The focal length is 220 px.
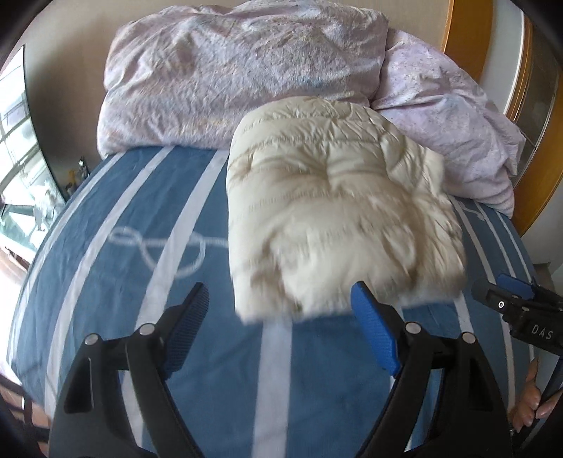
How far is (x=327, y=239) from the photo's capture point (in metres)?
0.16

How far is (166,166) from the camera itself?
1.172 ft

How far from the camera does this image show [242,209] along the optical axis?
0.648ft

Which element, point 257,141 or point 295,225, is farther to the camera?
point 257,141

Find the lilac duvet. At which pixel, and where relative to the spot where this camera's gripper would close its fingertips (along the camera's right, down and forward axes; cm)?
[229, 70], offset (-9.6, -33.2, 19.1)

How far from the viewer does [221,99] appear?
34.4 centimetres

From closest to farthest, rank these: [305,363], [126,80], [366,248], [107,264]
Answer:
[366,248], [305,363], [107,264], [126,80]

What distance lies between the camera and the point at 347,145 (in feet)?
0.78

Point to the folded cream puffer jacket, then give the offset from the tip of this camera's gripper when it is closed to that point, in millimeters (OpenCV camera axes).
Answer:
[338, 215], offset (46, -46, 37)

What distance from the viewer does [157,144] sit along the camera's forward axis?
37.7 centimetres

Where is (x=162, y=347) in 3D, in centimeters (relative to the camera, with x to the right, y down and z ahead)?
(-4.2, 4.2, 6.1)

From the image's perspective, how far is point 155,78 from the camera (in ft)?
0.99

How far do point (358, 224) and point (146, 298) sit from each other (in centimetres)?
22.3

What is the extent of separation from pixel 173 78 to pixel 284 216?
1.264 feet

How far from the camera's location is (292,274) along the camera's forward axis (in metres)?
0.16

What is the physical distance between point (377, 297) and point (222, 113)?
39.7 centimetres

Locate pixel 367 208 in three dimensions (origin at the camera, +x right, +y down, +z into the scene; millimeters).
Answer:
(74, -18, 174)

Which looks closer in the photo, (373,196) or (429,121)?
(373,196)

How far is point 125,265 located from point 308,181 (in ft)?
0.78
